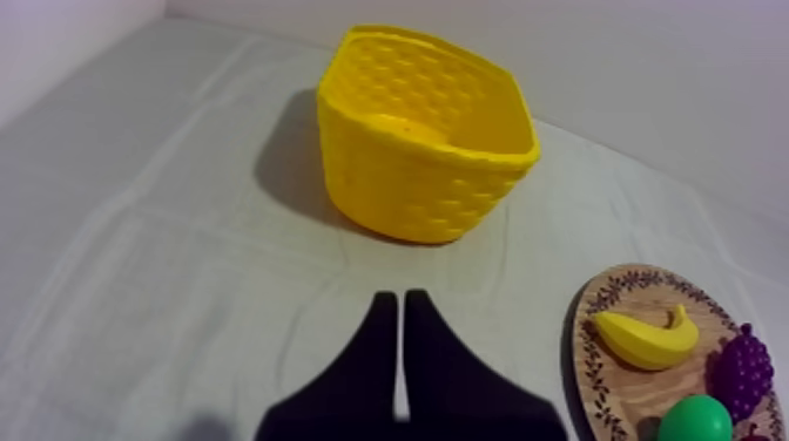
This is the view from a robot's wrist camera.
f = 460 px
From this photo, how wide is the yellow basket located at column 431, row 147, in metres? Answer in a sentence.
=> The yellow basket located at column 431, row 147 is roughly 0.175m across.
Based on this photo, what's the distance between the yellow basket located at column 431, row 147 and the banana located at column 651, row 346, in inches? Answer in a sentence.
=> The actual distance between the yellow basket located at column 431, row 147 and the banana located at column 651, row 346 is close to 10.3in.
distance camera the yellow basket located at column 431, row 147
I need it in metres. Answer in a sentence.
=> The yellow basket located at column 431, row 147 sits 0.318m from the camera.
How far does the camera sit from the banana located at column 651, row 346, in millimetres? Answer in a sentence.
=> The banana located at column 651, row 346 appears at a camera distance of 348mm.
